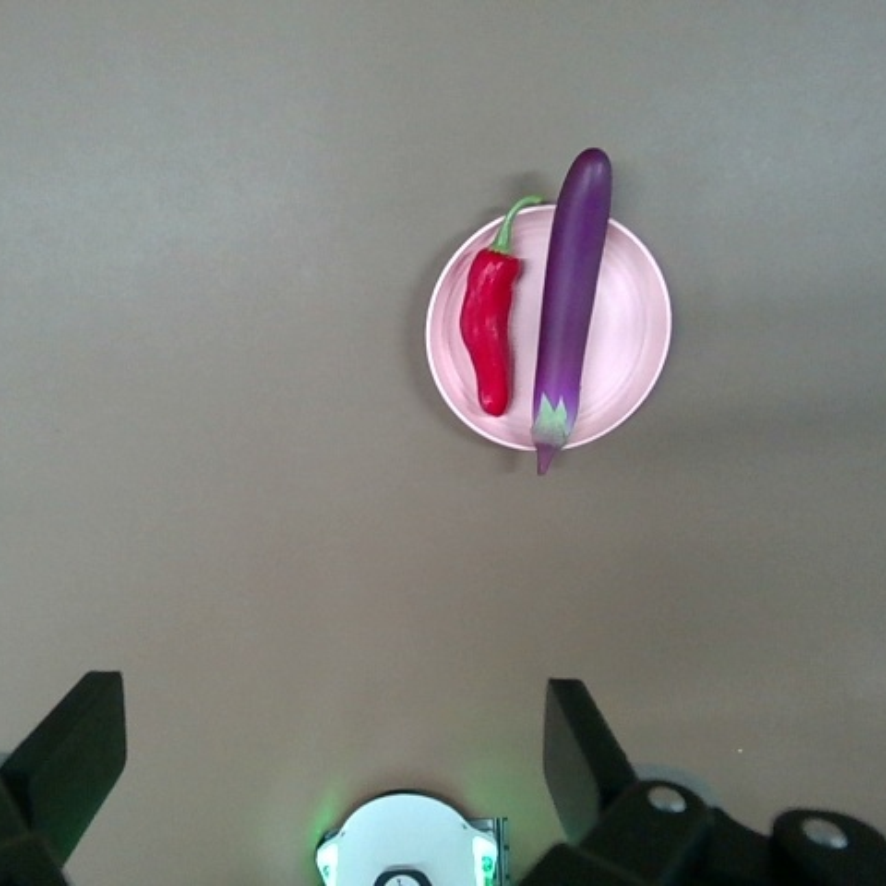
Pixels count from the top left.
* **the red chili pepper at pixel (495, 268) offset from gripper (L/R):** 9.8 cm right
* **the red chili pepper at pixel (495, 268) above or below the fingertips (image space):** above
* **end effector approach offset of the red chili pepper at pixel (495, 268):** 39.9 cm
